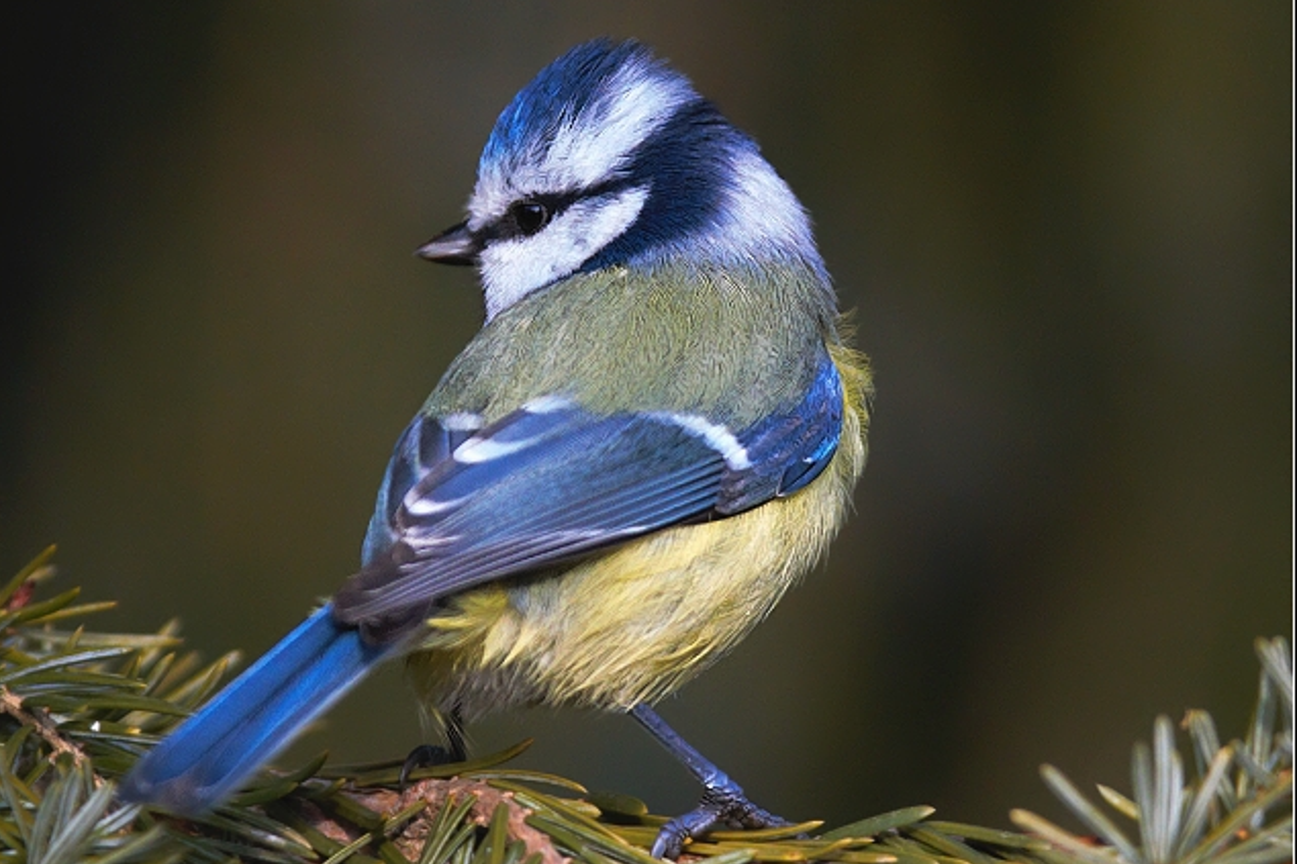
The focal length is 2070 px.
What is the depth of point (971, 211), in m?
0.288
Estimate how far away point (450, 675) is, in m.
0.204
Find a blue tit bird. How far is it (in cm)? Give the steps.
Location: (583, 446)
Edge pixels: (197, 813), (754, 146)
Span in pixels = √((754 - 197)² + (813 - 146)²) = 869 px
Actual span ≈ 9.0 cm
Distance from the camera = focal length × actual span / span in pixels = 2070 × 9.0 / 869 = 21.4 cm
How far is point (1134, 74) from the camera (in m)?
0.282
